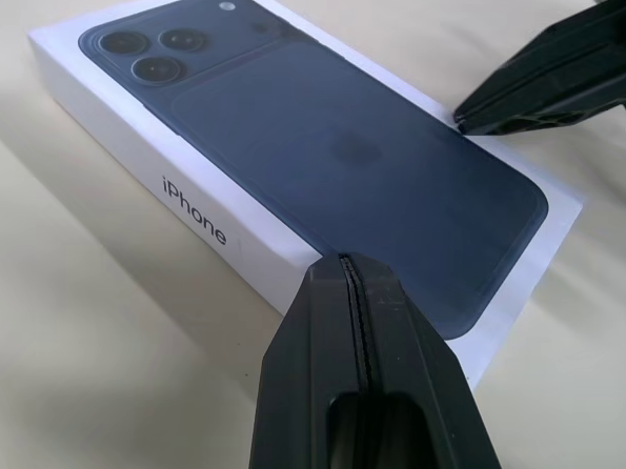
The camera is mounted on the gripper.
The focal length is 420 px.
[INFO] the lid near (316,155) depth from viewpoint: 0.120 metres
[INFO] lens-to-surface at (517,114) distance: 0.138 metres
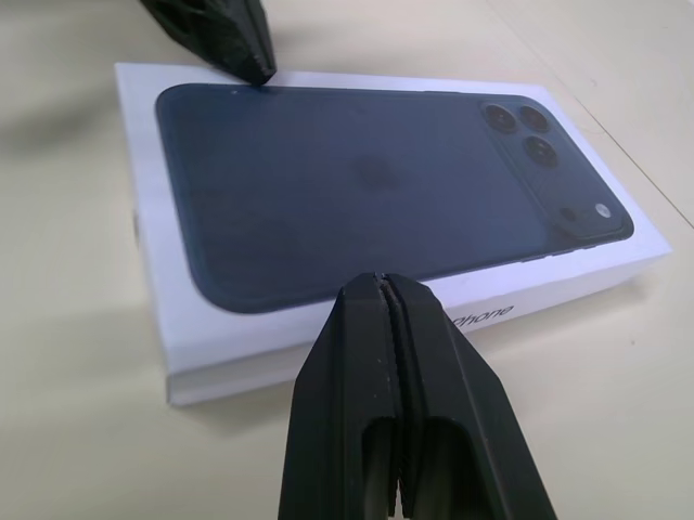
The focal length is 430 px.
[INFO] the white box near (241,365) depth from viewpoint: 0.093 metres
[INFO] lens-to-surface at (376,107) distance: 0.145 metres
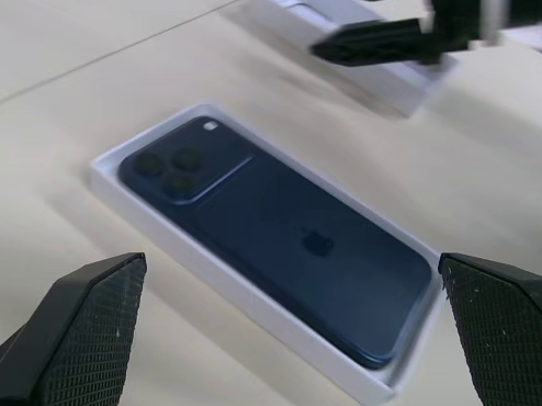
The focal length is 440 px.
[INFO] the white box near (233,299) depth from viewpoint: 0.190 metres
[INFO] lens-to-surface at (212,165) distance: 0.233 metres
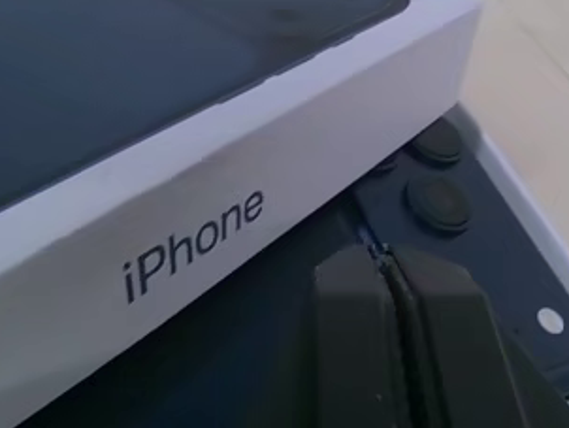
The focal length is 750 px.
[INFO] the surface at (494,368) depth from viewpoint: 0.066 metres
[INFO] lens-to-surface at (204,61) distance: 0.119 metres
